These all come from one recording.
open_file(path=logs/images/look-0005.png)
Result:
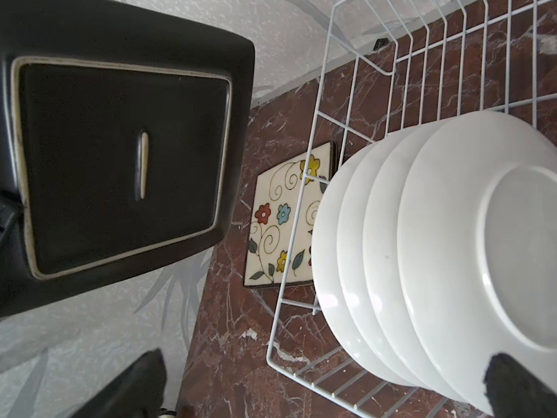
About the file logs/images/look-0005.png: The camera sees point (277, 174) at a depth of 24.5 inches.
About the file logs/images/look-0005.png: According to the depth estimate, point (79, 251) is 9.8 inches from the camera.
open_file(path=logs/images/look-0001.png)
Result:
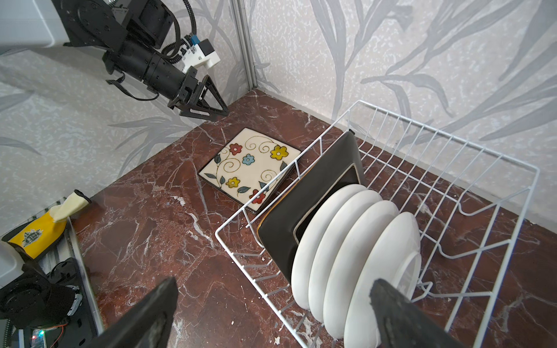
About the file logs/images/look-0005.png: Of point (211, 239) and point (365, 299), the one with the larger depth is point (211, 239).
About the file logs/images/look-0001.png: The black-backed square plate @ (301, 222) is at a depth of 9.7 inches.
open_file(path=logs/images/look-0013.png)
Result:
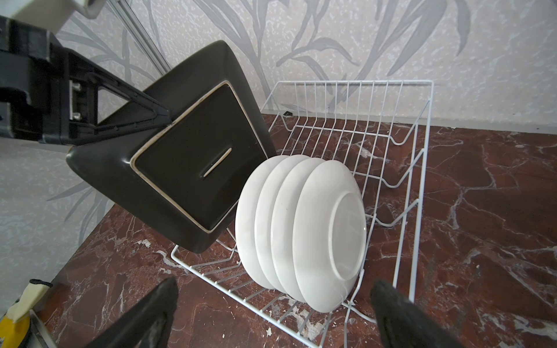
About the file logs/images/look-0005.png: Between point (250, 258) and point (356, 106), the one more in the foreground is point (356, 106).
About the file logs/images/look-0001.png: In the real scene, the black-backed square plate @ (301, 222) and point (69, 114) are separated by 25.1 inches, point to point.
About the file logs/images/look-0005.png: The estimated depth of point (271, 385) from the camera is 20.8 inches.
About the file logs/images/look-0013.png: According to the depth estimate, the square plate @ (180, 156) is 8.8 inches from the camera.
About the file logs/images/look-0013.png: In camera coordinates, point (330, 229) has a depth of 9.3 inches.
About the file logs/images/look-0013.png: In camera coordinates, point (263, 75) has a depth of 23.2 inches.
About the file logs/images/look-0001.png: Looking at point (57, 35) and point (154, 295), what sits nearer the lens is point (154, 295).
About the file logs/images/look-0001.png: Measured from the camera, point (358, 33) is 18.1 inches away.
